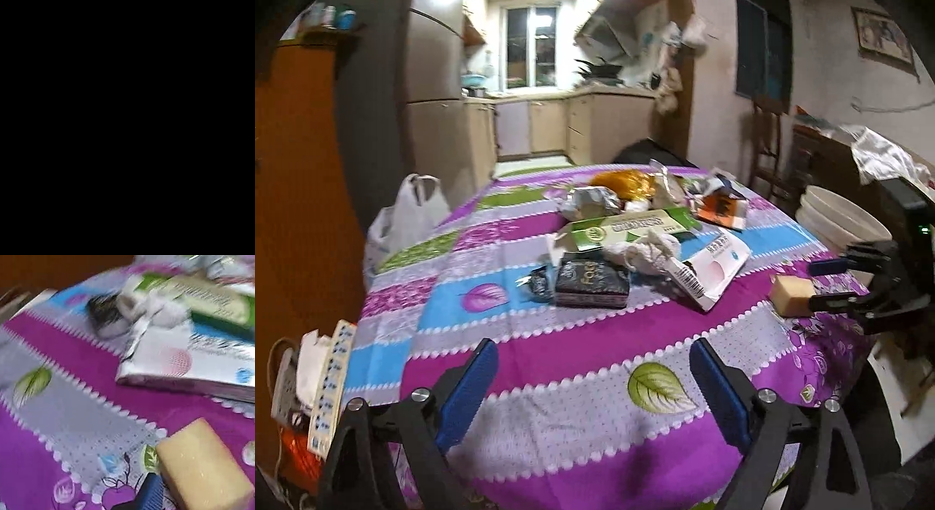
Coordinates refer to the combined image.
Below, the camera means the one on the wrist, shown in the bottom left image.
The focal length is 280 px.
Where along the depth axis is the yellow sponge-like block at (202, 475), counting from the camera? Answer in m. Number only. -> 0.115
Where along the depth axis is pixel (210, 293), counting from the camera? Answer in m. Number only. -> 0.243
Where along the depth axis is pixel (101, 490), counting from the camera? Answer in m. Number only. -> 0.145
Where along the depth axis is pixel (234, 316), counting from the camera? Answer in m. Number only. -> 0.218
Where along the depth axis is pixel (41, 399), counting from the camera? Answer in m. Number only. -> 0.216
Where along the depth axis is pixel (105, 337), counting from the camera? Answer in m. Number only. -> 0.263
